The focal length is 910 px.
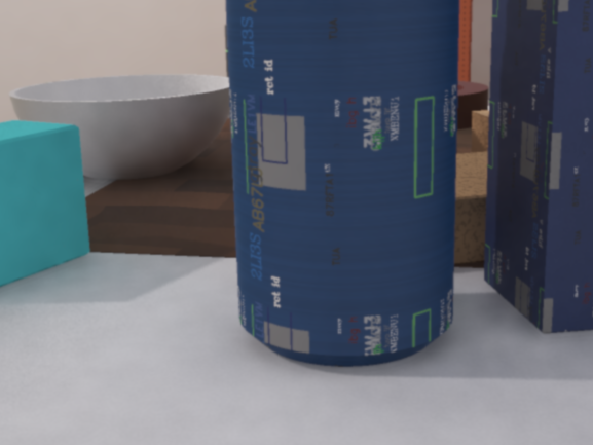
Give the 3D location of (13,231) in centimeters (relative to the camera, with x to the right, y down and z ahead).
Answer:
(-10.5, 0.3, 33.1)

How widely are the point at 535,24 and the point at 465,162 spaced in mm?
135

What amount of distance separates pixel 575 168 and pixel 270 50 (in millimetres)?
96

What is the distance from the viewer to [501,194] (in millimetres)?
303

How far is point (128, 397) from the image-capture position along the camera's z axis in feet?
0.79

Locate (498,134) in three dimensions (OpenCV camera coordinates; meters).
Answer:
(0.066, -0.029, 0.301)

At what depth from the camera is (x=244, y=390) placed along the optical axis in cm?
24.5

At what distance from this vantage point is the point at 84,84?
572mm

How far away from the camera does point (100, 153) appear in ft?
1.57

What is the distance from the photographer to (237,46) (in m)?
0.25

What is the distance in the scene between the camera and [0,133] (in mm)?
339

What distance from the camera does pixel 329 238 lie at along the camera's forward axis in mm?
243

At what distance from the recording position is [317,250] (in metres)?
0.24

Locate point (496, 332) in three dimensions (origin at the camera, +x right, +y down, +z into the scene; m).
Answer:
(0.061, 0.034, 0.281)

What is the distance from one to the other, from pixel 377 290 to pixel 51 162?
0.16 metres
